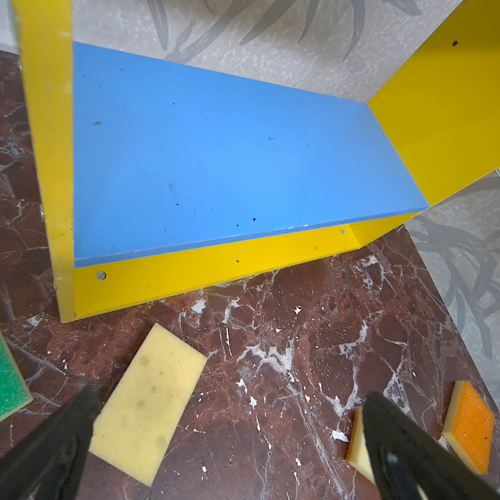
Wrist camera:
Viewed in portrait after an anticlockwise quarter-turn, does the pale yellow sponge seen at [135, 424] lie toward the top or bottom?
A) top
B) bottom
B) bottom
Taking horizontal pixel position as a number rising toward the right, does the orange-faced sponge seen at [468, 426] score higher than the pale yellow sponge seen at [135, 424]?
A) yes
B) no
A) yes
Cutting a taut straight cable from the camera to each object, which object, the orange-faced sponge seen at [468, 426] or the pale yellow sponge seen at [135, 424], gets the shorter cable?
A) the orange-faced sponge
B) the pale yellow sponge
B) the pale yellow sponge
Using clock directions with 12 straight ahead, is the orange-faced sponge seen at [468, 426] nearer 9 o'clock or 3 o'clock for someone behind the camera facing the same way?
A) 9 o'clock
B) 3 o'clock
B) 3 o'clock
